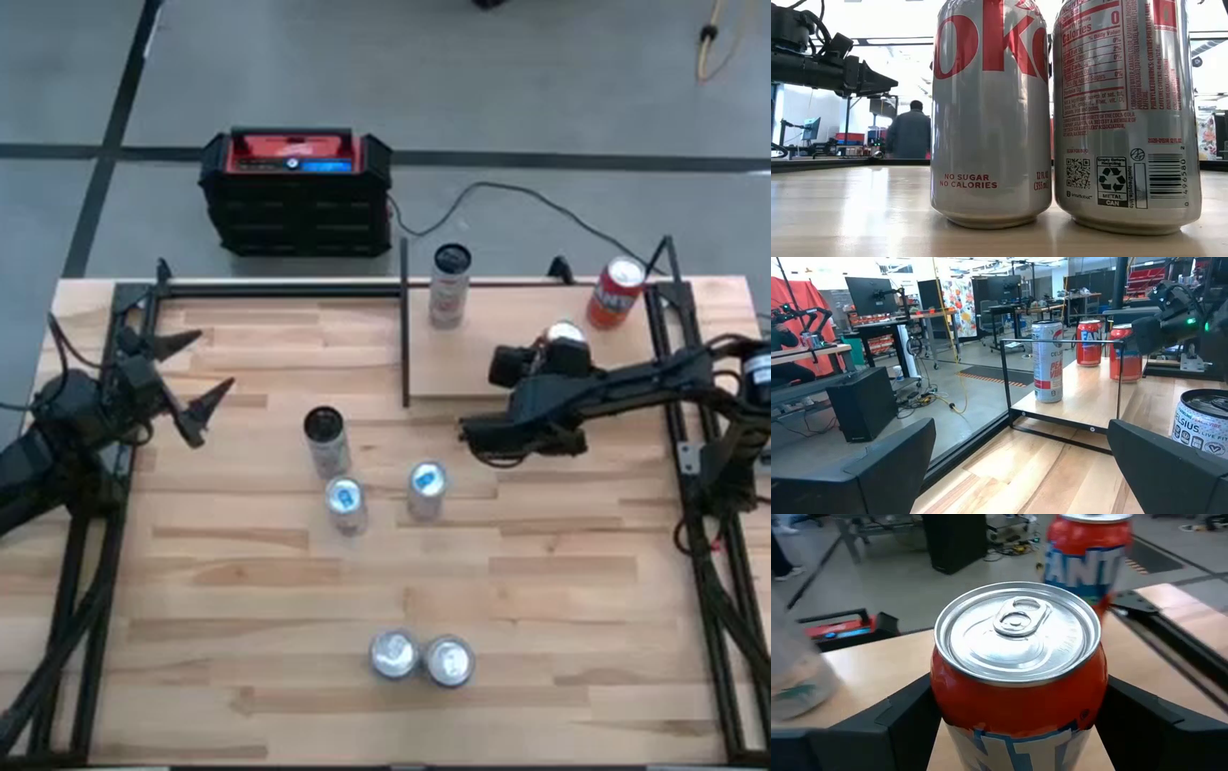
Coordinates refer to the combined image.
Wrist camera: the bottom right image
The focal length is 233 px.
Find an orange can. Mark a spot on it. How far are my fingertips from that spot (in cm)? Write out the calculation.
Where the fingertips would meet: pixel (1021, 680), depth ≈ 10.9 cm
Orange can: pixel (1016, 678), depth ≈ 6.4 cm
Forward = object depth - fingertip depth = 6.4 - 10.9 = -4.5 cm
Right of the fingertips ≈ -0.5 cm
Down from the fingertips ≈ -0.8 cm
Total distance = √(forward² + right² + down²) = √((-4.5)² + (-0.5)² + (-0.8)²) = 4.6 cm
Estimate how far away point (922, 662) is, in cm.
23.0
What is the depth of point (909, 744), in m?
0.069
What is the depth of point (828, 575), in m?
2.326
